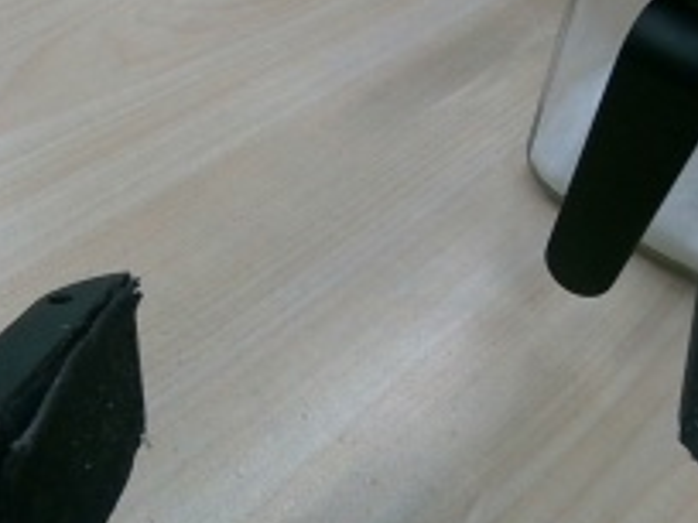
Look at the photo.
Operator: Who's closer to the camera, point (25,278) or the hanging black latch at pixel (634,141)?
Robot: the hanging black latch at pixel (634,141)
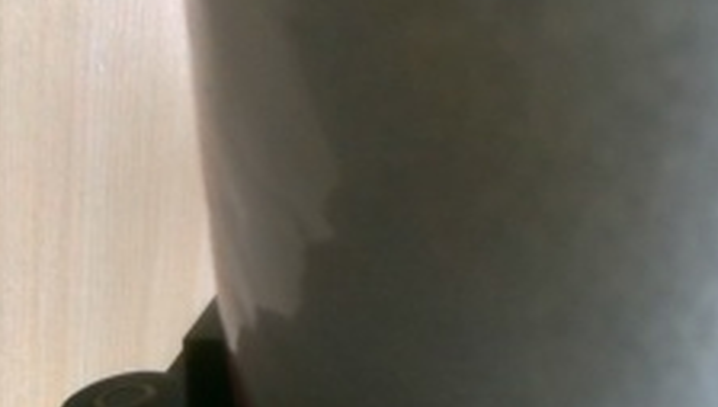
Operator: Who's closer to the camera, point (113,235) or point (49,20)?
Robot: point (49,20)
